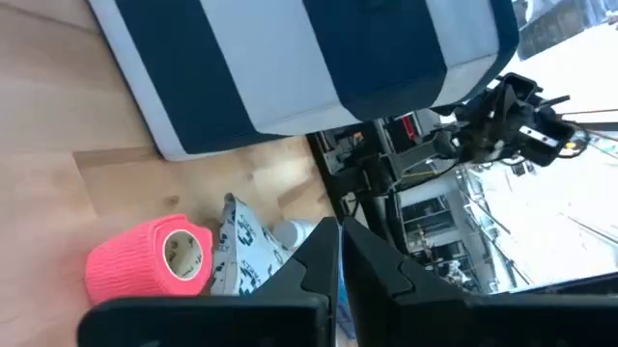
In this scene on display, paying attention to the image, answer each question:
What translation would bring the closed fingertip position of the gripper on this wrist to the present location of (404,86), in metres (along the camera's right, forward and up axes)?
(0.047, 0.083, 0.075)

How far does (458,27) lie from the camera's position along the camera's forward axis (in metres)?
0.17

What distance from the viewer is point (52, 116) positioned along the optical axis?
19.3 centimetres

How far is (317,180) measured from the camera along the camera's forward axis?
0.69 m

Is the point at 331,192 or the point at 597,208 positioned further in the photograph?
the point at 597,208

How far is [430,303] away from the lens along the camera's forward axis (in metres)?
0.04

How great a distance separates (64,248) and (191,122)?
115 millimetres

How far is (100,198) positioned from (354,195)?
678mm

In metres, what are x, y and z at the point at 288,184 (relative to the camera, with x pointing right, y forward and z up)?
(-0.039, 0.525, -0.013)

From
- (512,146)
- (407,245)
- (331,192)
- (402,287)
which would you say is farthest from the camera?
(407,245)

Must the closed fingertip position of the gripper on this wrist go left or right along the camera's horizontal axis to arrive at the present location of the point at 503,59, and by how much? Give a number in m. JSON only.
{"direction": "right", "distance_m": 0.102}

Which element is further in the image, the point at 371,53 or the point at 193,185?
the point at 193,185

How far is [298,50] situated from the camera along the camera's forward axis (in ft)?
0.66

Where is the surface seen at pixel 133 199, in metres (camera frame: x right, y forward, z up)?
(-0.132, 0.230, -0.016)

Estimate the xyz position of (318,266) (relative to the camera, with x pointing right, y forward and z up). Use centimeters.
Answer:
(0.1, 6.9, -2.0)

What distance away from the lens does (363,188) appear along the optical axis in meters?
0.72

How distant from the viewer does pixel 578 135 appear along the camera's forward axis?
416mm

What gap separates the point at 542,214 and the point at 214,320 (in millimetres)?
4877

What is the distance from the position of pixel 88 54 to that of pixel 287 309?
28.0 cm

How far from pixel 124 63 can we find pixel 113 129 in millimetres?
56

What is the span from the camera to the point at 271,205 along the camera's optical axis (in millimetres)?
439

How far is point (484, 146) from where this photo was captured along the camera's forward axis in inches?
18.54

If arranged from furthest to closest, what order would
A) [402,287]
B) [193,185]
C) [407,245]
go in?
[407,245], [193,185], [402,287]

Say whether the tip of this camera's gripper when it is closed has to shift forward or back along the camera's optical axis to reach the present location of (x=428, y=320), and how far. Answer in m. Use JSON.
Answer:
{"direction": "back", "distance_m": 0.066}

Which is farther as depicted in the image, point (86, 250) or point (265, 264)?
point (265, 264)

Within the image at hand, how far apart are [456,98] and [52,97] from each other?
0.909 ft

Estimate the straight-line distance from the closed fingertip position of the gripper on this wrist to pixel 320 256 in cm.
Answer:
3.6
